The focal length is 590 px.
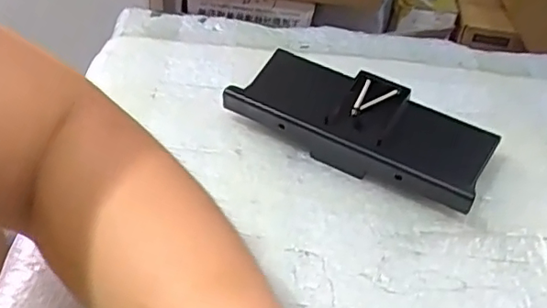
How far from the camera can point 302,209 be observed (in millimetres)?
347

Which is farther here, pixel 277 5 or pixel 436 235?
pixel 277 5

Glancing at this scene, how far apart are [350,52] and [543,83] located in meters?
0.15

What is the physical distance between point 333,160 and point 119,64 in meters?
0.18

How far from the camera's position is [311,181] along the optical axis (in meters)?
0.37

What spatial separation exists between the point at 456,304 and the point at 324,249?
75 mm

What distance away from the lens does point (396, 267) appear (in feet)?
1.07

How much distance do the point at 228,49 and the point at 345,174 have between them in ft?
0.51

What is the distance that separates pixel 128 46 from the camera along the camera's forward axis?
45.1 centimetres

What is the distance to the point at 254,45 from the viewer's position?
18.45 inches

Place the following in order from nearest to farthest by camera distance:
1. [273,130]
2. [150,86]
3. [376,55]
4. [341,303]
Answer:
[341,303]
[273,130]
[150,86]
[376,55]

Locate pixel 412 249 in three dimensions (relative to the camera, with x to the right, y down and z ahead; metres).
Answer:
(0.079, 0.055, 0.335)

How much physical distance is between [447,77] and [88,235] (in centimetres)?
32.1

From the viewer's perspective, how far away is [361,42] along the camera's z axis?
475 mm

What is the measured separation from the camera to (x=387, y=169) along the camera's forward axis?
349mm

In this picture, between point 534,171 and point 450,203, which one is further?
point 534,171

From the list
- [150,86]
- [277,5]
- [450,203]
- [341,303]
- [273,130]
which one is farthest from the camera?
[277,5]

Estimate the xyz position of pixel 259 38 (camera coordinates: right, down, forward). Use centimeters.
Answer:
(-1.1, -9.3, 47.2)

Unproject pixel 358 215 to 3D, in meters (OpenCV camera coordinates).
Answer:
(0.050, 0.037, 0.348)

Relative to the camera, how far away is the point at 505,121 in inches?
16.85

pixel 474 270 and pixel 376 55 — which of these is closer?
pixel 474 270

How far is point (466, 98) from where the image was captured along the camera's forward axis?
1.423 ft

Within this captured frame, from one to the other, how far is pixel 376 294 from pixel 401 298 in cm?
1.4
